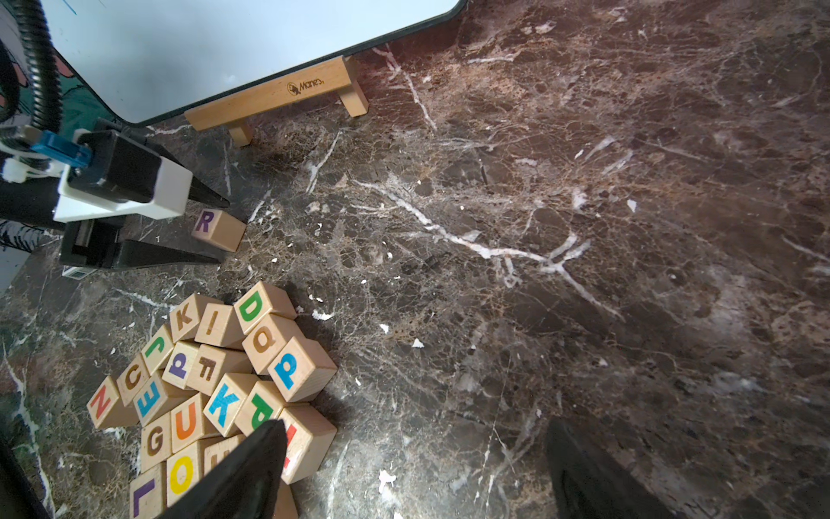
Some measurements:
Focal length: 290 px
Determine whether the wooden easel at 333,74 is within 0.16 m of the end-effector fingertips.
No
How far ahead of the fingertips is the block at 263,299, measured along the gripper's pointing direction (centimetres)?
12.6 cm
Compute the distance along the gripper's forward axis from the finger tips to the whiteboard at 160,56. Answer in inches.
10.8 in
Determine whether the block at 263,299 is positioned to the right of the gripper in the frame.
No
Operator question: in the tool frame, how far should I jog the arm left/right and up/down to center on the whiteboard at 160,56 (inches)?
9.8 in left and 5.2 in up
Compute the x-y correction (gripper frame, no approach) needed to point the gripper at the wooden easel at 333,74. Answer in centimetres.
7.0 cm left and 11.4 cm up
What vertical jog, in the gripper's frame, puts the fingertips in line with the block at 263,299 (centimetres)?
3.3 cm down
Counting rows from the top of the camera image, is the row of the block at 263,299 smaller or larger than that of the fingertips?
Smaller
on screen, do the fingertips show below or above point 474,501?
Above
